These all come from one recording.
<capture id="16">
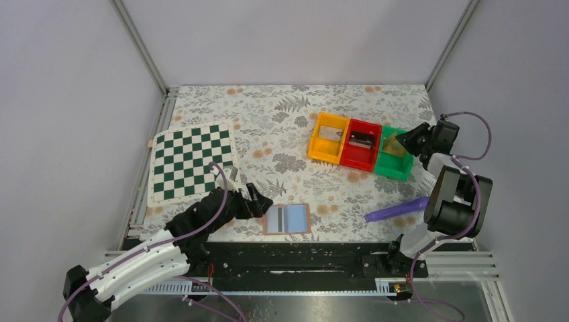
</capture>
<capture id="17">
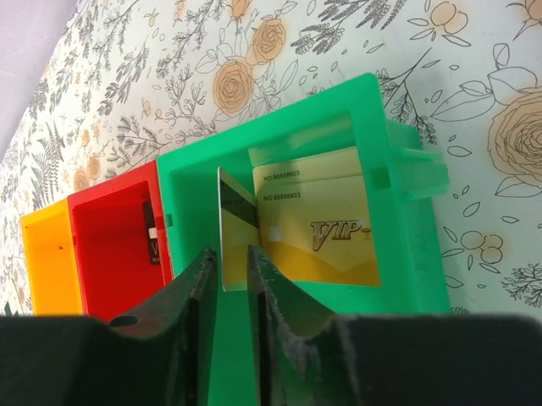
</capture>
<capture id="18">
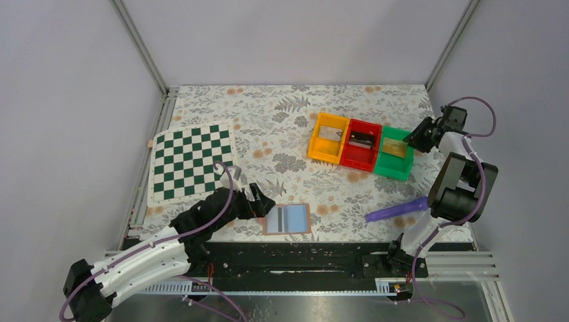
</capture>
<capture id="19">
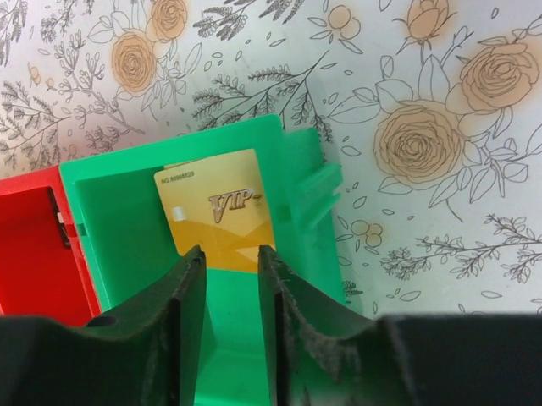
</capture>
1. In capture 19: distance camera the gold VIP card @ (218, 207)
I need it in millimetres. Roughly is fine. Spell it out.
two hundred five millimetres
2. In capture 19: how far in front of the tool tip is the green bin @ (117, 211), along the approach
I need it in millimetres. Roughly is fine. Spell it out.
forty-four millimetres
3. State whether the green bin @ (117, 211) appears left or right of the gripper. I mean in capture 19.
left
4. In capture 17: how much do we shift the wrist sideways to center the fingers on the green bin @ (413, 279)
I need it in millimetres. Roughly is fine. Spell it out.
right: fifty-eight millimetres
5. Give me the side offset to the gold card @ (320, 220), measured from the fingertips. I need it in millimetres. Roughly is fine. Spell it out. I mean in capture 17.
right: forty-six millimetres
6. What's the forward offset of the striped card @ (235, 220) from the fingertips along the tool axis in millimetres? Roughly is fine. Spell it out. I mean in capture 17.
thirty millimetres
